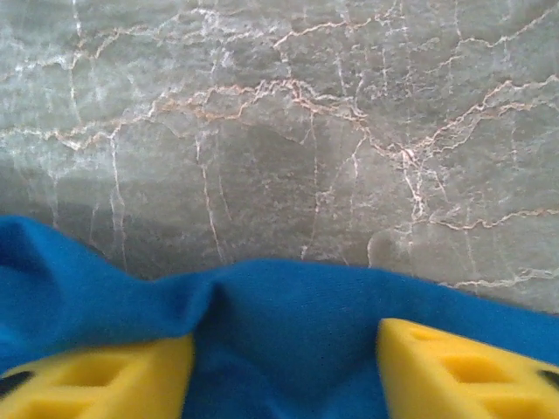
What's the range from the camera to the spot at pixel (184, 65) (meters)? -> 0.084 meters or so.
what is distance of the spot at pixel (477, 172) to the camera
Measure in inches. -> It's 3.5 inches away.
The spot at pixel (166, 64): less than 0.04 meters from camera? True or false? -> false
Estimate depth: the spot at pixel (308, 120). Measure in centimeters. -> Close to 8.6 centimeters.
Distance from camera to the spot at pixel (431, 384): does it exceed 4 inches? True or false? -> false
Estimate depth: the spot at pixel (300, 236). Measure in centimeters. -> Close to 9.1 centimeters.
